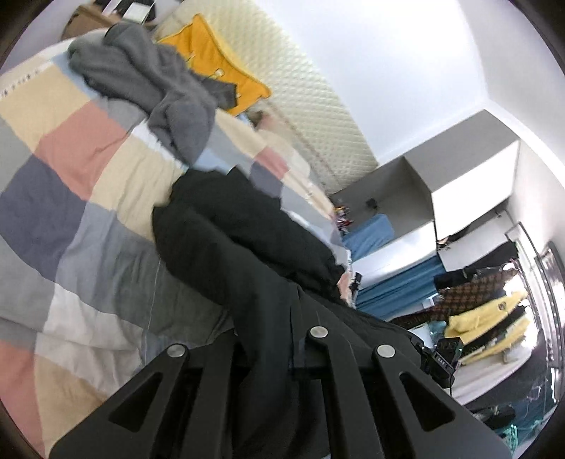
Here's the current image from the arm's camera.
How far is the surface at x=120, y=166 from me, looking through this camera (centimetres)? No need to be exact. 34cm, roughly.
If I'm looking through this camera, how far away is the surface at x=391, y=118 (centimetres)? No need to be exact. About 128cm from the camera.
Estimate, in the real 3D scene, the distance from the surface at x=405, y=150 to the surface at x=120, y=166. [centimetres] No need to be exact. Around 180cm.
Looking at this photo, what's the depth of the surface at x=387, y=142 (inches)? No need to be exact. It's roughly 57in from the lens.
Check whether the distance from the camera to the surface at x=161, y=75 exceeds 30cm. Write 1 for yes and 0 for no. 1
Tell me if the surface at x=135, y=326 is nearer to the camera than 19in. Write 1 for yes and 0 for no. 1
